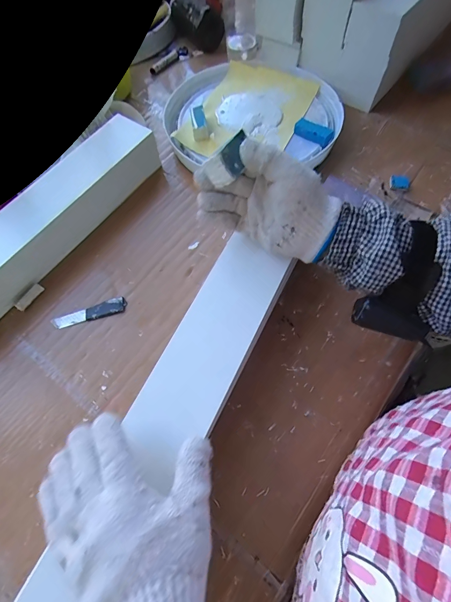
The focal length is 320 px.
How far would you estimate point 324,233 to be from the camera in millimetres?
310

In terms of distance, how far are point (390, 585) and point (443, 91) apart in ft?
2.96

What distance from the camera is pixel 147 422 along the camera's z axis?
0.32 m

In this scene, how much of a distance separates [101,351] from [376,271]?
347 millimetres

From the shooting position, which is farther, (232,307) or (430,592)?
(232,307)

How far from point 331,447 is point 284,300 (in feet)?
0.62

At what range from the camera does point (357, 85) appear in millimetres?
586

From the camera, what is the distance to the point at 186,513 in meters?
0.23

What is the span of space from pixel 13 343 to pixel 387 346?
506 millimetres

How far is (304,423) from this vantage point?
0.37 metres

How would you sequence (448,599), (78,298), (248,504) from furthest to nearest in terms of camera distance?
(78,298)
(248,504)
(448,599)

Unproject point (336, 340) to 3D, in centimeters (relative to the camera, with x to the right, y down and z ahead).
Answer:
(14.4, 5.1, 41.1)

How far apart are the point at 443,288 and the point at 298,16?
0.56m

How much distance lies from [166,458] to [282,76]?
0.67 metres

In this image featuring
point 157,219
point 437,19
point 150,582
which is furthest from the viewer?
point 437,19

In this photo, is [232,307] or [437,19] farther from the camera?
[437,19]

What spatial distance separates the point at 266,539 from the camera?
1.082ft

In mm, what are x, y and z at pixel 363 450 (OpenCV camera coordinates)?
(114, 122, 259)

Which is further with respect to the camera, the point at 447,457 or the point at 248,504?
the point at 248,504

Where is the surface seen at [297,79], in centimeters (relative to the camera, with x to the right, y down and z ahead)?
(13.8, -42.4, 60.6)

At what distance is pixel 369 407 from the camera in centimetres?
37.6

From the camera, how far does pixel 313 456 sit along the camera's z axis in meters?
0.35

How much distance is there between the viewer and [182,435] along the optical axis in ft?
1.04
